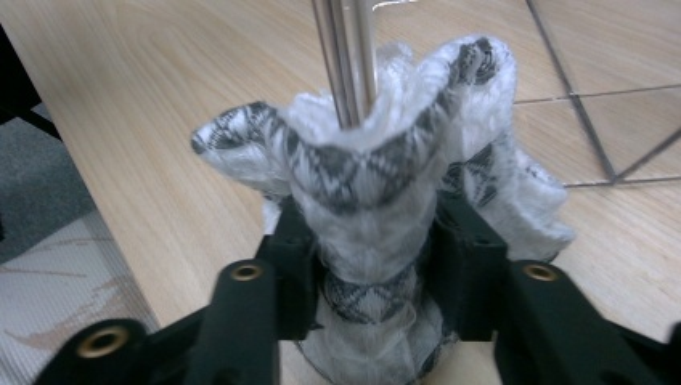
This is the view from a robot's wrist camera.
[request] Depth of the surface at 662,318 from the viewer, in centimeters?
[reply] about 9.7 centimeters
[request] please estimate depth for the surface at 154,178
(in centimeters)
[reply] about 15.3 centimeters
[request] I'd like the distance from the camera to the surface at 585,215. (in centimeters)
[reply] about 11.5 centimeters
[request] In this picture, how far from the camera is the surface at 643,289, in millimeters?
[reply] about 101 millimeters
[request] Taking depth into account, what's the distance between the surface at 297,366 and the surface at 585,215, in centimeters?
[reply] about 10.2 centimeters
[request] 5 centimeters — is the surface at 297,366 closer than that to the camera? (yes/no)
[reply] no
